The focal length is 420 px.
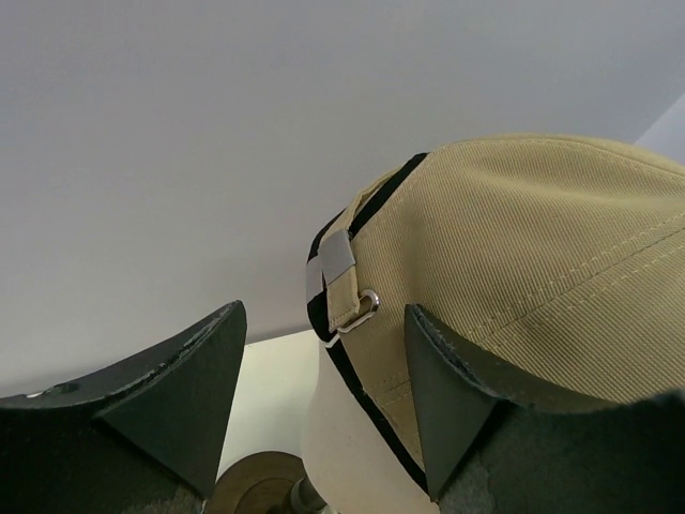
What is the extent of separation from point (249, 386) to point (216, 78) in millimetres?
388

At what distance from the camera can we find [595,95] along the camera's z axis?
59.3 centimetres

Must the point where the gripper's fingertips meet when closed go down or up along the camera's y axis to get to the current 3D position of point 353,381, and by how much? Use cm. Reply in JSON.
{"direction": "down", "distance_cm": 2.8}

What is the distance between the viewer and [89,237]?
1.108ft

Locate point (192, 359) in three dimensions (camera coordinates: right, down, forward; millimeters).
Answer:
(-34, 22, 96)

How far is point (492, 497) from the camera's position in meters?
0.068

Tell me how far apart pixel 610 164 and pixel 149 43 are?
25.7cm

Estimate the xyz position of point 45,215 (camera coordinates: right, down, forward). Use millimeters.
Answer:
(-215, -34, 304)

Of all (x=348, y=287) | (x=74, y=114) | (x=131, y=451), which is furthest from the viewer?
(x=74, y=114)

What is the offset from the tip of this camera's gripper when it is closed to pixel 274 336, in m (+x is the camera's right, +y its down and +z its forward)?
(-0.094, 0.095, 0.484)

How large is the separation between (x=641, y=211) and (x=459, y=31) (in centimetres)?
31.2

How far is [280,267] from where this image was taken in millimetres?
516

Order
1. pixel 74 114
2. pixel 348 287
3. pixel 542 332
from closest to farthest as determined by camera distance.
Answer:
pixel 542 332
pixel 348 287
pixel 74 114

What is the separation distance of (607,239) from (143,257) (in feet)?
1.212

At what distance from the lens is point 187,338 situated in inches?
4.12

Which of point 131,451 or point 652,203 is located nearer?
point 131,451

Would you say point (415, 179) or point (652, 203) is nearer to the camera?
point (652, 203)

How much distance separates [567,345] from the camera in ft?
0.396

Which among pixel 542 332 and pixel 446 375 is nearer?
pixel 446 375

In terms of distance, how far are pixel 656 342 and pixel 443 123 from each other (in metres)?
0.395

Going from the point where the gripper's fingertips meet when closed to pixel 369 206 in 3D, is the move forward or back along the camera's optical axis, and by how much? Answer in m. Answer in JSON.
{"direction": "forward", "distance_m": 0.029}

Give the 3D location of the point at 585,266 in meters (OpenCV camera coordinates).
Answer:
(0.074, 0.001, 0.125)

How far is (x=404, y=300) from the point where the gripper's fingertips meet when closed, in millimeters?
29

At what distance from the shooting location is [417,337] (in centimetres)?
12.4

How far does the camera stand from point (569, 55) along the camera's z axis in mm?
490

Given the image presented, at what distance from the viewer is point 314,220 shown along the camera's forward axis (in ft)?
1.573
